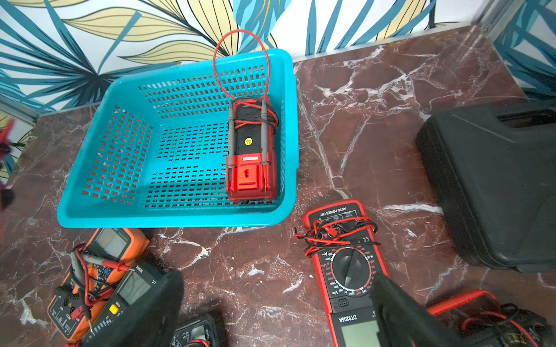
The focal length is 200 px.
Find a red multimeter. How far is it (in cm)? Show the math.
Pixel: (348, 264)
Opposite edges: (319, 287), (384, 264)
Apparent size = √((384 − 319)² + (287 − 264)²) = 69 px
True size ≈ 8.6 cm
Depth = focal length × true size / apparent size = 200 × 8.6 / 69 = 24.9 cm
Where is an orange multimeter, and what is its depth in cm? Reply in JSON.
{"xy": [118, 245], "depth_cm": 31.8}
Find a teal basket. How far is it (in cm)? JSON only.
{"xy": [147, 177], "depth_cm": 40.2}
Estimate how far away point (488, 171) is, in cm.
22.9
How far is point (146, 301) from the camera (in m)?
0.074
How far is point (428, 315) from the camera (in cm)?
6.7
